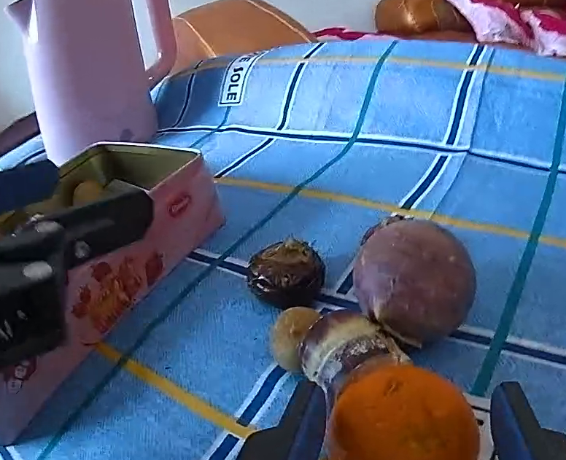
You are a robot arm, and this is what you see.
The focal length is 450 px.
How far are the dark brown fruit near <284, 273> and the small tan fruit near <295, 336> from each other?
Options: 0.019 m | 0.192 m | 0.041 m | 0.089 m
0.041 m
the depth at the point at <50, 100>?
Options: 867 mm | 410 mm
410 mm
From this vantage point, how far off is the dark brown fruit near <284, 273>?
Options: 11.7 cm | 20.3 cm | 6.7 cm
20.3 cm
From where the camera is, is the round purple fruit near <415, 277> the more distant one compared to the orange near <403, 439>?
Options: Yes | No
Yes
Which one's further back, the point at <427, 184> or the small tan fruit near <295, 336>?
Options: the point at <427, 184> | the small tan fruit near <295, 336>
the point at <427, 184>
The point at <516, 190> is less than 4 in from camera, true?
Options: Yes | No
No
